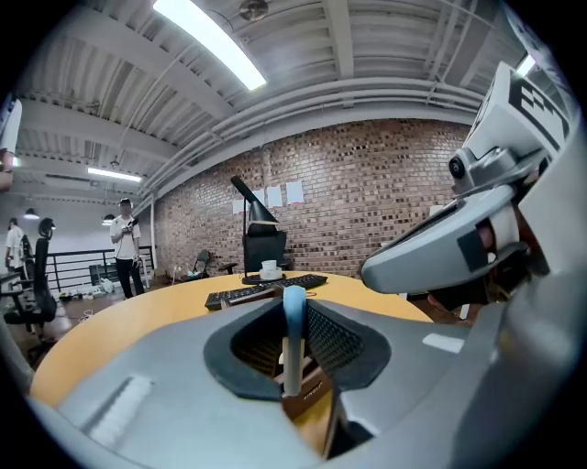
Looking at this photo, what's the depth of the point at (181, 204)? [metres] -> 2.70
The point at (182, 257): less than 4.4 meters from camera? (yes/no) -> Yes
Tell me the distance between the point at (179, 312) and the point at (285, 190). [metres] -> 1.76
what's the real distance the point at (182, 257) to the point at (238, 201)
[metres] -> 2.14
